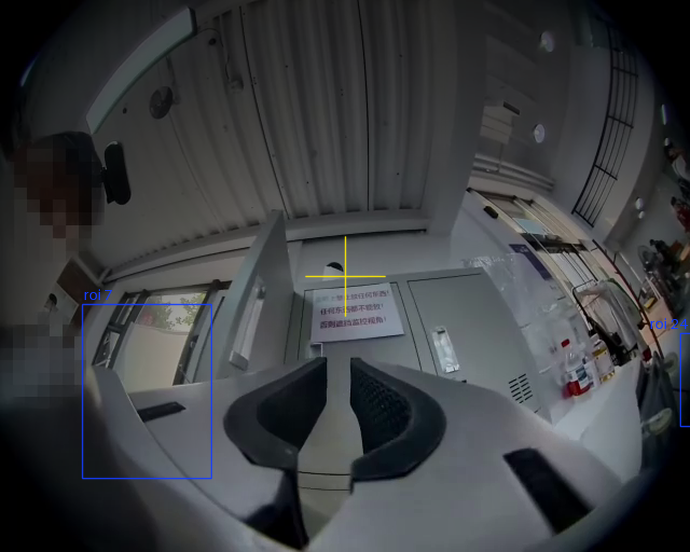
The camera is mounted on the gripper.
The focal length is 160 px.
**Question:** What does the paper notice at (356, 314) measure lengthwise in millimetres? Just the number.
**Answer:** 213

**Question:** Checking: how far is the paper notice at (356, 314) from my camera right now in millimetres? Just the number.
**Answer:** 389

